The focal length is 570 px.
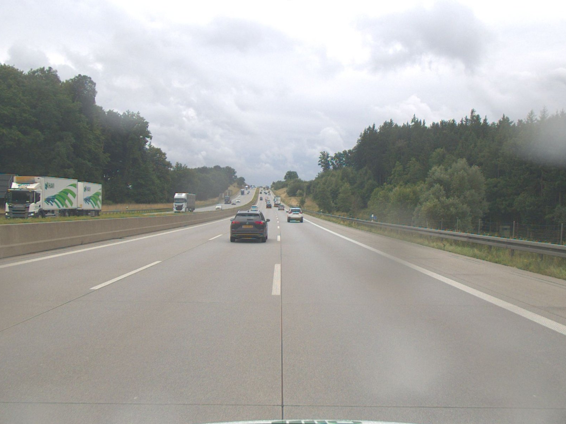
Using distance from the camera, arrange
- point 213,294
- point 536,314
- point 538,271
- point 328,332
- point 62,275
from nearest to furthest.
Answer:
point 328,332, point 536,314, point 213,294, point 62,275, point 538,271

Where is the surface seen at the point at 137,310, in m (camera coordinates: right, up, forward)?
(-2.21, -1.43, 8.67)

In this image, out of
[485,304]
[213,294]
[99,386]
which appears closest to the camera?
[99,386]

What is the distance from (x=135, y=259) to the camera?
17.3 m

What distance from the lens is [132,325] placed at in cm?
762

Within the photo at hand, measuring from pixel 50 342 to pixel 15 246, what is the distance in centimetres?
1314

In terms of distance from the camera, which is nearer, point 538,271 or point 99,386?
point 99,386

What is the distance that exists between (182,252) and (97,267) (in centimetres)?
576

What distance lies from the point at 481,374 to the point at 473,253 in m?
15.8

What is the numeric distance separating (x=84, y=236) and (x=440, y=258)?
1497cm

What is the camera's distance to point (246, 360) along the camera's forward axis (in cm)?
583

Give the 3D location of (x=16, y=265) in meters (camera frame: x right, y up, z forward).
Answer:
(-7.09, -1.36, 15.24)

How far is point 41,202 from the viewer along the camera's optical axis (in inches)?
1935

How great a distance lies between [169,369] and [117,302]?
4143 mm

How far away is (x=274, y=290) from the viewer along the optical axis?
10940 millimetres

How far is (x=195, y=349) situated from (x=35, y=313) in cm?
325

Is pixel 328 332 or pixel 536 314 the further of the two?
pixel 536 314

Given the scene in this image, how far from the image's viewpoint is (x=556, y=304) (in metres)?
9.66

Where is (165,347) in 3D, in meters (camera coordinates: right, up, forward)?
(-1.32, -1.44, 6.40)

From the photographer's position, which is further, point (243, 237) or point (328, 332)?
point (243, 237)

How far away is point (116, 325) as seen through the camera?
7515 millimetres

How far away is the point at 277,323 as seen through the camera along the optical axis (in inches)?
306

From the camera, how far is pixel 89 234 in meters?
25.4
